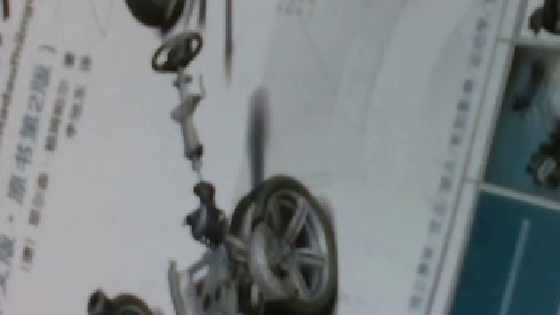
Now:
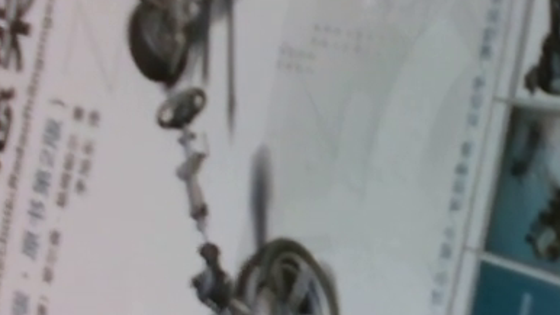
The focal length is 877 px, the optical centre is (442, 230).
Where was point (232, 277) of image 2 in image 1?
[228, 215]
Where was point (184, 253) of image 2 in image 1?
[178, 192]
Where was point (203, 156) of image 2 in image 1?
[199, 98]
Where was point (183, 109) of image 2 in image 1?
[179, 53]
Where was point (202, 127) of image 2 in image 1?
[198, 69]
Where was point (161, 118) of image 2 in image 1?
[156, 62]
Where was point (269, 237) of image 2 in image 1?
[266, 174]
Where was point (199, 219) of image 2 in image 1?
[194, 160]
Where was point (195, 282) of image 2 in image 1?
[189, 220]
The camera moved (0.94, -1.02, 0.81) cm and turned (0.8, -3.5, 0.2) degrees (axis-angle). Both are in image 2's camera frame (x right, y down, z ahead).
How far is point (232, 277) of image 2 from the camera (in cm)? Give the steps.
Same point in image 1: (228, 215)
Lens distortion: small
Without the rotation = (228, 215) rotated by (-0.8, 3.5, -0.2) degrees = (284, 228)
Disparity in x = 284 - 232 = 52 px
Pixels from centre = 284 - 442 = -158 px
Depth = (focal length * move right - pixels from centre * move ahead) / disparity = (877 * 0.94 - (-158) * 0.81) / 52 = (824.38 - (-127.98)) / 52 = 952.36 / 52 = 18.3 cm
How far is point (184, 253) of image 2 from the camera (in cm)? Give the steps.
Same point in image 1: (178, 192)
Lens distortion: small
Without the rotation = (178, 192) rotated by (-0.8, 3.5, -0.2) degrees = (235, 206)
Disparity in x = 235 - 184 = 51 px
Pixels from centre = 235 - 442 = -207 px
Depth = (focal length * move right - pixels from centre * move ahead) / disparity = (877 * 0.94 - (-207) * 0.81) / 51 = (824.38 - (-167.67)) / 51 = 992.05 / 51 = 19.5 cm
